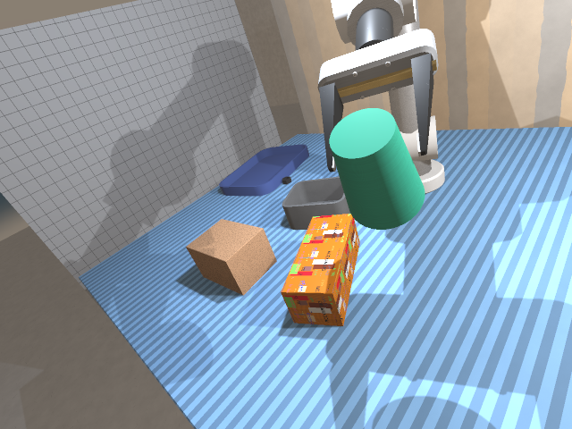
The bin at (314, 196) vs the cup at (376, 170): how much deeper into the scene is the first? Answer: ~552 millimeters
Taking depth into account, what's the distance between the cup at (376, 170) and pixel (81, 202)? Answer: ~991 millimeters
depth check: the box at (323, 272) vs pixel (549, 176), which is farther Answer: Pixel (549, 176)
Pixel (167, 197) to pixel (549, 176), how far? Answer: ~1075 millimeters
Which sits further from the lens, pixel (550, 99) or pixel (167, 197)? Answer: Pixel (167, 197)
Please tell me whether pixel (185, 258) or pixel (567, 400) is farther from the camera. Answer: Pixel (185, 258)
